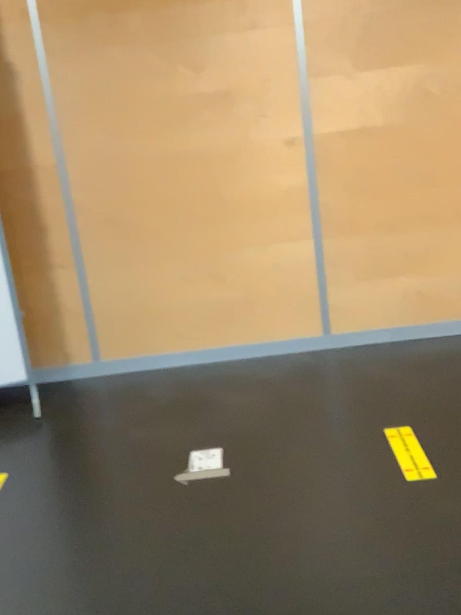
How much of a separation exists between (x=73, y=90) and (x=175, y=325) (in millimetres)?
1220

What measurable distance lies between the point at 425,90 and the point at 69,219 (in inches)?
70.1

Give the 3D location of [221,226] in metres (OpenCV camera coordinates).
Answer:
(-0.04, -0.39, 3.90)

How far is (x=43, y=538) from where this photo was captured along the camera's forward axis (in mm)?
2688

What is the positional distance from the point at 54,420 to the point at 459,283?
6.70 ft

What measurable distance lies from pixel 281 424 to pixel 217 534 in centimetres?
81

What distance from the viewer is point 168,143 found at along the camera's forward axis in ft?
12.4

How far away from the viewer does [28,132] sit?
378 cm

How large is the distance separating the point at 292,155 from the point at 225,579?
211 cm

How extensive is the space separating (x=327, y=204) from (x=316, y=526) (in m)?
1.78

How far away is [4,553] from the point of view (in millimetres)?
2629

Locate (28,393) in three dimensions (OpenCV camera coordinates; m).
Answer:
(-0.95, 0.41, 3.86)

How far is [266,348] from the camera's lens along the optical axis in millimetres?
4062

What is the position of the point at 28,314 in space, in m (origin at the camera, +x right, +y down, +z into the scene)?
(-1.00, 0.03, 4.03)

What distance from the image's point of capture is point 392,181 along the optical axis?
3.84m

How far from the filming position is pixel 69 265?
3.97 m

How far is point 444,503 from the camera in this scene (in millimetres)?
2591

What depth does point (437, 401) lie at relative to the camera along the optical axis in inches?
131
